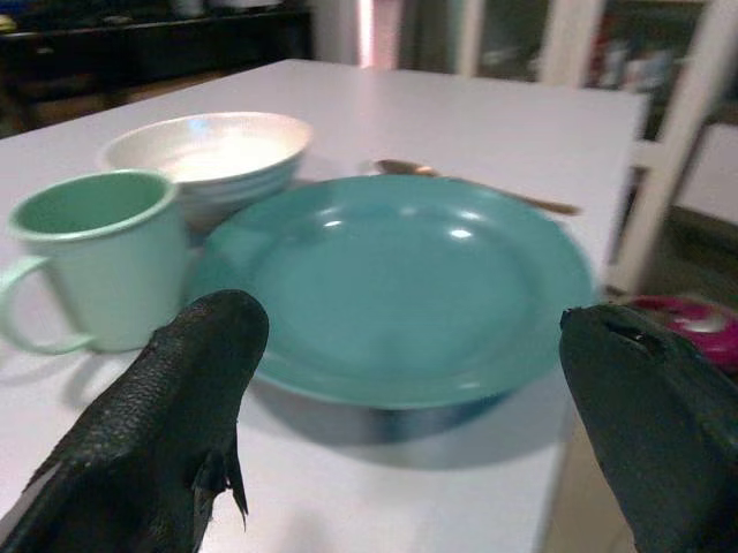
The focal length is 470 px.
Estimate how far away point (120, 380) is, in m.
0.07
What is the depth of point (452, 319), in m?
0.27
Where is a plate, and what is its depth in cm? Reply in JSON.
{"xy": [411, 293], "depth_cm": 29.4}
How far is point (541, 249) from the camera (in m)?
0.30
